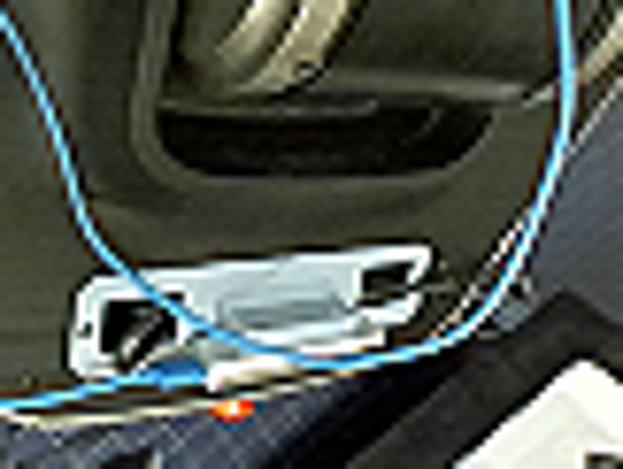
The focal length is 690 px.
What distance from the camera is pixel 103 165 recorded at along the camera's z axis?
0.278 metres

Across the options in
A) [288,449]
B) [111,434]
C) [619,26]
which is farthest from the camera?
[288,449]

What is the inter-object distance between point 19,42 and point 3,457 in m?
0.653

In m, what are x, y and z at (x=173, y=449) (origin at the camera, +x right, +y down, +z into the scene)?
(-0.185, 0.287, 0.914)

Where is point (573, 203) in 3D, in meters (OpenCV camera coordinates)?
(0.448, -0.054, 1.245)

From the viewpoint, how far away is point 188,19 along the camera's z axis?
0.246 meters

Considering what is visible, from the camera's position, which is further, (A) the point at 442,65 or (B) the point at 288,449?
(B) the point at 288,449

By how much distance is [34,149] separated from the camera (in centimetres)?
26.2

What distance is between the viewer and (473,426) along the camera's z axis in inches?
35.68

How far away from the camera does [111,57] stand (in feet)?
0.831

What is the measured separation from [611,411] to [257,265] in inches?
26.60

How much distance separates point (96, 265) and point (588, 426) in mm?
745

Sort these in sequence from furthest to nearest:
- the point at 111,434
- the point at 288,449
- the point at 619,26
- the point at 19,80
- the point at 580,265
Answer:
the point at 580,265 → the point at 288,449 → the point at 111,434 → the point at 619,26 → the point at 19,80

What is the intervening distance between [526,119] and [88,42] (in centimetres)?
28.1

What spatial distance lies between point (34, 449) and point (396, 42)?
0.716 m

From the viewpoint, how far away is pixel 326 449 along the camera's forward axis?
3.730ft

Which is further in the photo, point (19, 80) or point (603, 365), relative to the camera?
point (603, 365)

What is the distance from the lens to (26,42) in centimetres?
24.5

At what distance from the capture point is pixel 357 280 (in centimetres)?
40.3

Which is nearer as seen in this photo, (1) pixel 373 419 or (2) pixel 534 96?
(2) pixel 534 96

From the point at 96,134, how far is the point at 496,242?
0.298 metres

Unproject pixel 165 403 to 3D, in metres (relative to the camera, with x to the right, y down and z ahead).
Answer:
(-0.075, 0.087, 0.352)

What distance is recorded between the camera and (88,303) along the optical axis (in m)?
0.303
